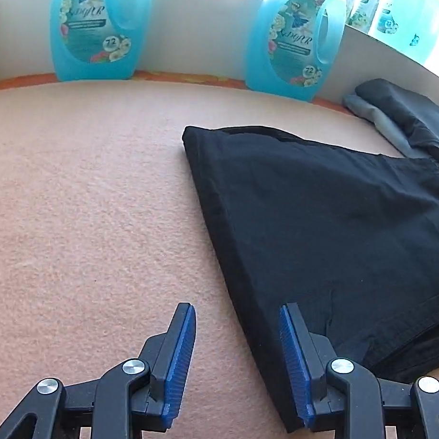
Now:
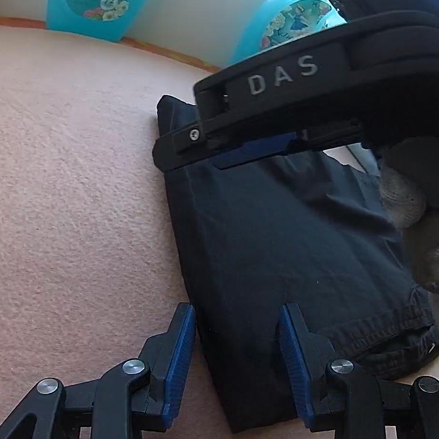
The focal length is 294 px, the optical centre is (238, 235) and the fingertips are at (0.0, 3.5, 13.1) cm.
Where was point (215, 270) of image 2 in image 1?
[259, 290]
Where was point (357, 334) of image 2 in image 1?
[402, 326]
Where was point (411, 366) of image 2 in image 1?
out of view
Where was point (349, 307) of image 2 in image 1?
[393, 300]
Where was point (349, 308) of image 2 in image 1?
[393, 301]
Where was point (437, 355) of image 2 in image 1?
out of view
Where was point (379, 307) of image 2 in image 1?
[424, 294]
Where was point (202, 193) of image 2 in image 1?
[239, 218]
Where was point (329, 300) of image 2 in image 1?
[373, 296]
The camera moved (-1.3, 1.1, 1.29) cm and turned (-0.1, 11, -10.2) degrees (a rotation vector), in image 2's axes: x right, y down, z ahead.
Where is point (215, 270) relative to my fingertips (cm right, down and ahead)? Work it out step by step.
Same point in image 1: (259, 290)
Lens distortion: small
With the camera's turn undone = (259, 290) rotated by (0.1, -11, 10.2) degrees = (192, 288)
Shift in x = 192 - 215 = -23 px
Pixels from centre = 192 - 238 = -46 px
Depth = (focal length * move right - pixels from centre * move ahead) / shift = (294 * (-1.3) - (-46) * 1.29) / (-23) = (-382.2 - (-59.34)) / (-23) = -322.86 / (-23) = 14.0 cm
Right of the camera = (x - centre x) * depth / focal length = (215 - 238) * 14.0 / 294 = -1.1 cm
Down from the camera = (y - centre y) * depth / focal length = (270 - 235) * 14.0 / 294 = 1.7 cm
Offset = (right, down, depth) - fingertips = (-1.1, 1.7, 14.0) - (0.0, 3.5, 13.1) = (-1.1, -1.8, 0.9) cm
Is that point where the fingertips would close? maybe
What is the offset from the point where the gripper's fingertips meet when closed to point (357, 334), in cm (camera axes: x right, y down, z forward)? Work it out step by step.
Same point in image 1: (402, 326)
Lens distortion: too large to triangulate
Depth by eye ≈ 16.3 cm
Right of the camera ≈ 7.3 cm
Down from the camera ≈ 6.1 cm
Offset = (right, down, depth) - fingertips = (7.3, 6.1, 16.3) - (0.0, 3.5, 13.1) = (7.3, 2.6, 3.2) cm
Is that point where the fingertips would close? no
